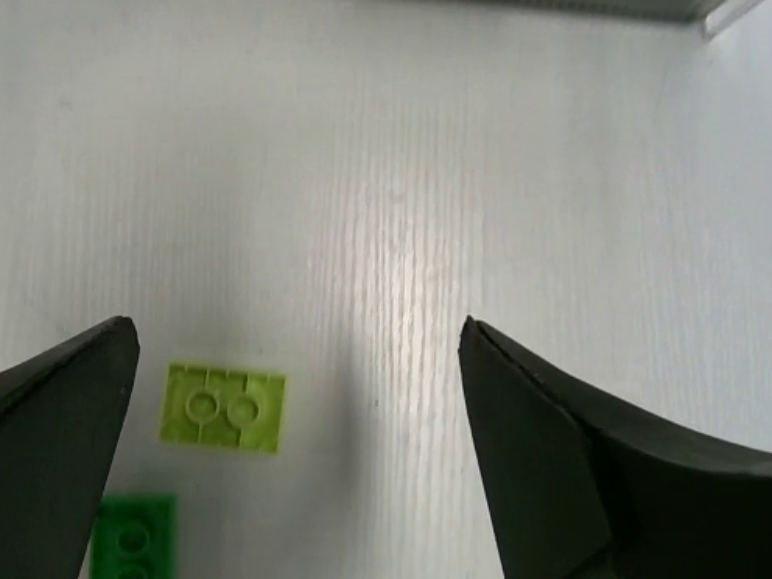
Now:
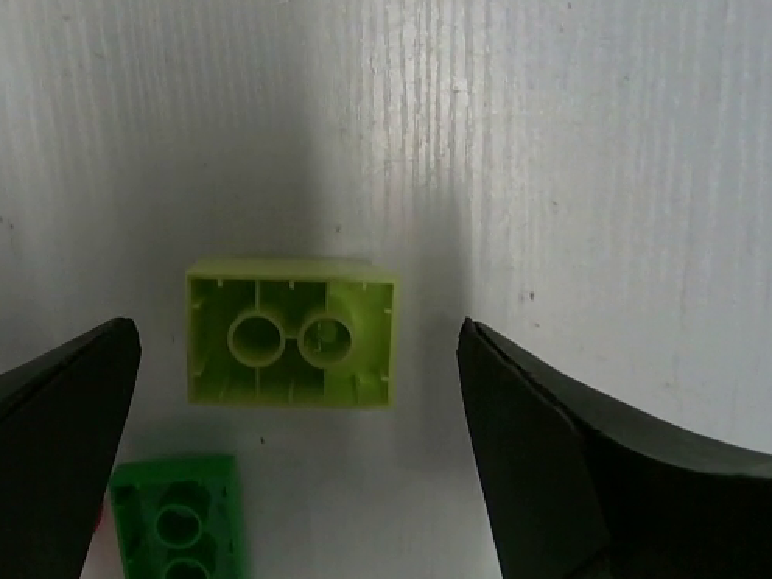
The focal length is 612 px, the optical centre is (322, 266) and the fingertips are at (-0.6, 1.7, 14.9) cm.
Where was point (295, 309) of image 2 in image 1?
[227, 392]
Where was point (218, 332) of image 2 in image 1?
[180, 401]
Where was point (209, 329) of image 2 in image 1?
[175, 397]
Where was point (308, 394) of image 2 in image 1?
[230, 444]
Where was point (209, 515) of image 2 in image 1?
[154, 535]
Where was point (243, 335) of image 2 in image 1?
[195, 404]
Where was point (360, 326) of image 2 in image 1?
[265, 404]
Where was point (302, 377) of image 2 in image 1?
[227, 434]
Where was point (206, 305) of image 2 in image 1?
[175, 382]
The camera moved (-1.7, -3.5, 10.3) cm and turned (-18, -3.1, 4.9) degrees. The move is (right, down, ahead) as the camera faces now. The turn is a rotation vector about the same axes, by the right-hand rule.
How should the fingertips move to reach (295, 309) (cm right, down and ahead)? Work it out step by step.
Same point in image 1: (227, 392)
Lens distortion: small
Without the rotation = (227, 392) rotated by (18, 3.1, -4.9) degrees = (265, 204)
Disparity in y = 204 − 309 = -105 px
Pixels from centre = 204 − 266 = -62 px
Depth = (focal length × move down − pixels from centre × move ahead) ÷ disparity = (612 × (-3.5) − (-62) × 10.3) ÷ (-105) = (-2142 − (-638.6)) ÷ (-105) = -1503.4 ÷ (-105) = 14.3 cm
Right of the camera = (x − centre x) × depth ÷ focal length = (295 − 322) × 14.3 ÷ 612 = -0.6 cm
Down from the camera = (y − centre y) × depth ÷ focal length = (309 − 266) × 14.3 ÷ 612 = 1.0 cm
Offset = (right, down, depth) − fingertips = (-0.6, 1.0, 14.3) − (-0.6, 1.7, 14.9) = (0.0, -0.7, -0.6) cm
Between the fingers? yes
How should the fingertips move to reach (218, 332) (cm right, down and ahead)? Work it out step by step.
Same point in image 1: (180, 401)
Lens distortion: small
Without the rotation = (180, 401) rotated by (18, 3.1, -4.9) degrees = (221, 216)
Disparity in y = 216 − 332 = -116 px
Pixels from centre = 216 − 266 = -50 px
Depth = (focal length × move down − pixels from centre × move ahead) ÷ disparity = (612 × (-3.5) − (-50) × 10.3) ÷ (-116) = (-2142 − (-515)) ÷ (-116) = -1627 ÷ (-116) = 14.0 cm
Right of the camera = (x − centre x) × depth ÷ focal length = (218 − 322) × 14.0 ÷ 612 = -2.4 cm
Down from the camera = (y − centre y) × depth ÷ focal length = (332 − 266) × 14.0 ÷ 612 = 1.5 cm
Offset = (right, down, depth) − fingertips = (-2.4, 1.5, 14.0) − (-0.6, 1.7, 14.9) = (-1.8, -0.2, -0.9) cm
Between the fingers? yes
